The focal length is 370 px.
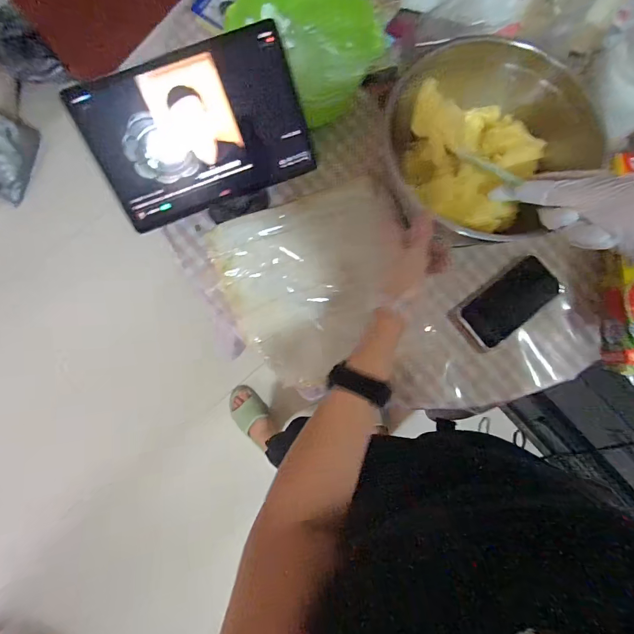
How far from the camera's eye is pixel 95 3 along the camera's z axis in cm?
107.1

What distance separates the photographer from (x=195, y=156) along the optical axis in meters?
0.457

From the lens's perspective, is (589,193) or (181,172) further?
(181,172)

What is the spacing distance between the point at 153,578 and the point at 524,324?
1.525 meters

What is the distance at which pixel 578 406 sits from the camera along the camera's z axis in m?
0.887

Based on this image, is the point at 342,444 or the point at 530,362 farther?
the point at 530,362

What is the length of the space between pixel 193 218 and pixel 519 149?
0.458m

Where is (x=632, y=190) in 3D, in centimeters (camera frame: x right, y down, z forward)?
(27.1, -10.9, 31.7)

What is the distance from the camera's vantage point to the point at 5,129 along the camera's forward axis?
1.195 metres

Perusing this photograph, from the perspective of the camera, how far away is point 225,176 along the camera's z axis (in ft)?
1.566

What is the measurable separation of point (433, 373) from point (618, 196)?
0.308 meters

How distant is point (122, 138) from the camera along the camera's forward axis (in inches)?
16.74

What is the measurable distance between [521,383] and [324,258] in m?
0.344

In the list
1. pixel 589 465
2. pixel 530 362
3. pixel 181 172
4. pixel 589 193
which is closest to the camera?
pixel 589 193

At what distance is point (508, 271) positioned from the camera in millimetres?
550

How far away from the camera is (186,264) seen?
54.6 centimetres

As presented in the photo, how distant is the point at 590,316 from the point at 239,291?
0.528m

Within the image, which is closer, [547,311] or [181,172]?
[181,172]

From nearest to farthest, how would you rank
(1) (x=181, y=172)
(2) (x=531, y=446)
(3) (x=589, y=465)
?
(1) (x=181, y=172) < (3) (x=589, y=465) < (2) (x=531, y=446)

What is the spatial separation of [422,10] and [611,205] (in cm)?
42.0

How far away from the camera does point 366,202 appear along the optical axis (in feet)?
1.805

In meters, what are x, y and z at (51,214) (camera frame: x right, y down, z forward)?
(-1.011, -0.391, 1.404)

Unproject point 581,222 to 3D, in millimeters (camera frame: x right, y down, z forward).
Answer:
(252, -90, 351)
